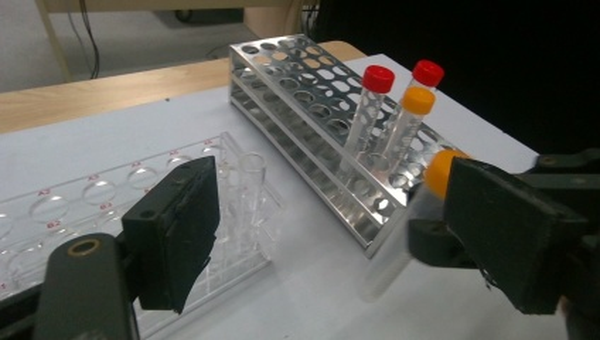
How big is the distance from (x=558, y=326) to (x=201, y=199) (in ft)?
1.013

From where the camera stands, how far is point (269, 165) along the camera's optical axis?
0.314 meters

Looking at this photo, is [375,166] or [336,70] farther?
[336,70]

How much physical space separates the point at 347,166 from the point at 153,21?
7.245 feet

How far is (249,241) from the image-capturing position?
0.708 feet

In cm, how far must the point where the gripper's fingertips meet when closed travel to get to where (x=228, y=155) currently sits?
11.8

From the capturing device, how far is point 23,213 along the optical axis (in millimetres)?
157

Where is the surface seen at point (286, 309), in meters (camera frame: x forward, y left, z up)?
(0.217, 0.009, -0.100)

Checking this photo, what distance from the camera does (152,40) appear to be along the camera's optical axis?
5.902 feet

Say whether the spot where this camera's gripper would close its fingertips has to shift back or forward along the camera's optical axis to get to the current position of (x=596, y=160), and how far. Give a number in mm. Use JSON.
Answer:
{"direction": "forward", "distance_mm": 19}

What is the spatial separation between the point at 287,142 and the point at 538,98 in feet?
2.786

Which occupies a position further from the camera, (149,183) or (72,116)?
(72,116)

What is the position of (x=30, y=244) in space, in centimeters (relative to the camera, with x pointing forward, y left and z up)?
(14.8, 13.0, -3.7)

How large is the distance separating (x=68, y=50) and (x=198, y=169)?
1.942m

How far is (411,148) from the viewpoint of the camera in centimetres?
25.4

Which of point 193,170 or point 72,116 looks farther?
point 72,116

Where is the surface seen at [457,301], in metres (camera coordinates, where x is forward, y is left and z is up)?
(0.247, -0.129, -0.107)

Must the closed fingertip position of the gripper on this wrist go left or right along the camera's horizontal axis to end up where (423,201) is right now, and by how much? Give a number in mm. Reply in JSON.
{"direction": "right", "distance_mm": 42}

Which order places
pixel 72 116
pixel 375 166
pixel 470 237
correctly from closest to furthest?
pixel 470 237 → pixel 375 166 → pixel 72 116

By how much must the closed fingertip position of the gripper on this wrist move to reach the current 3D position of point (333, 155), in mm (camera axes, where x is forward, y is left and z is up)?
(156, -20, 19)

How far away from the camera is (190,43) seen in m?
1.861

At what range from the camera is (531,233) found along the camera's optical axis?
64 millimetres

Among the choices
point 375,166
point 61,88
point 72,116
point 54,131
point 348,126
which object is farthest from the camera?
point 61,88

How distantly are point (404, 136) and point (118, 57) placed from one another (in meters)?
1.814

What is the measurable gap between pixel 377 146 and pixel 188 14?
7.293ft

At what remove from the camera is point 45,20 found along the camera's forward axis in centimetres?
117.6

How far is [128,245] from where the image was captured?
0.067 metres
